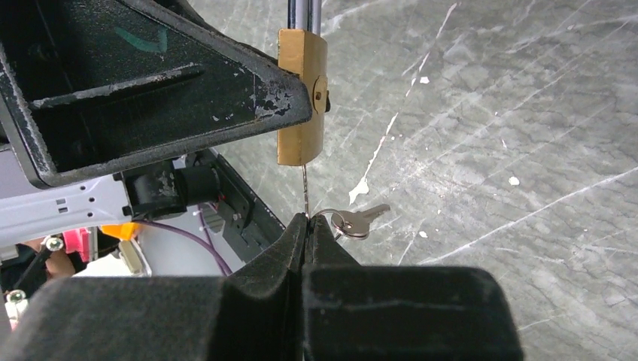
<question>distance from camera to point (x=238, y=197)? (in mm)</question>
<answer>I'd say 509 millimeters.</answer>
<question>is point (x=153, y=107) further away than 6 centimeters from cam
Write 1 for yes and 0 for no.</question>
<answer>1</answer>
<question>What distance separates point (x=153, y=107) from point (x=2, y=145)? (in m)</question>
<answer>About 0.09 meters.</answer>
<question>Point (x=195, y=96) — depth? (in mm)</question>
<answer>About 104 millimeters from the camera.</answer>
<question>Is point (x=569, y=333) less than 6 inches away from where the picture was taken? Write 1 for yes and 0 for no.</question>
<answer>0</answer>
